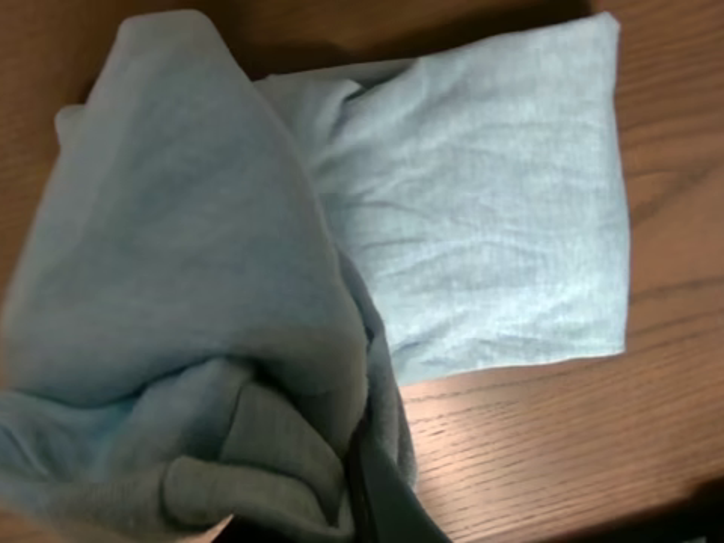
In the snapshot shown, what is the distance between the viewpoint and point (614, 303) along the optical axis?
0.805 ft

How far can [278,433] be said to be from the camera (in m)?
0.082

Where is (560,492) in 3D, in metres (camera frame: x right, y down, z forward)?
(0.116, 0.130, 0.295)

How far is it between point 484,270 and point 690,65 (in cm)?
13.7

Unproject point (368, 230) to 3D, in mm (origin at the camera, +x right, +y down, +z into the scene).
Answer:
(2, -18, 219)

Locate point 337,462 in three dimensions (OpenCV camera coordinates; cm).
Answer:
(-0.4, 3.2, 8.3)

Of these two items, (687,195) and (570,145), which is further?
(687,195)

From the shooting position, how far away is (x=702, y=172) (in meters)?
0.253

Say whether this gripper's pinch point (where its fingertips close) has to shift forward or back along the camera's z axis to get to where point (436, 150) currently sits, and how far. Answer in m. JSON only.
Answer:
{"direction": "forward", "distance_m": 0.117}

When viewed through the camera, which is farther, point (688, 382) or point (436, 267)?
point (688, 382)

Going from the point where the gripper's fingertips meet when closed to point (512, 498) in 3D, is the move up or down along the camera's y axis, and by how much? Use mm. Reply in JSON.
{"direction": "down", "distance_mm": 99}

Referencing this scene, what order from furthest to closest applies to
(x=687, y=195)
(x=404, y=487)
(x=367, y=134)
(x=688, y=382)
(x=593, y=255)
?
(x=688, y=382)
(x=687, y=195)
(x=593, y=255)
(x=367, y=134)
(x=404, y=487)

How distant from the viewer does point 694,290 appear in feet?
0.885

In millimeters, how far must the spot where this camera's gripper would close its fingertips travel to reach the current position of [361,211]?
136

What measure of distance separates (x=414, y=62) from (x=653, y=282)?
0.171m

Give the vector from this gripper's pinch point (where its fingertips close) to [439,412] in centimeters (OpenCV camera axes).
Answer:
(4.9, 4.3, 17.4)

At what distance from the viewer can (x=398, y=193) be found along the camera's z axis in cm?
21.6

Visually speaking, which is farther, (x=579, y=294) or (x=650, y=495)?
(x=650, y=495)

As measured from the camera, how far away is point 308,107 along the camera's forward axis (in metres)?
0.206

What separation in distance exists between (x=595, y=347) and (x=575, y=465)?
0.084m

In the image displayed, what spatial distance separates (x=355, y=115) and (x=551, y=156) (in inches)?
3.36

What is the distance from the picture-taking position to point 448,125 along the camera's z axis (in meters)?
0.210

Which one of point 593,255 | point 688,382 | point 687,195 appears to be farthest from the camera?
point 688,382

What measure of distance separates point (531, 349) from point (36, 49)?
0.264 metres

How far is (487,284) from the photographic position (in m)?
0.230

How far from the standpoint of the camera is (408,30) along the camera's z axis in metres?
0.214

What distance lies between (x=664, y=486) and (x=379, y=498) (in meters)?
0.316
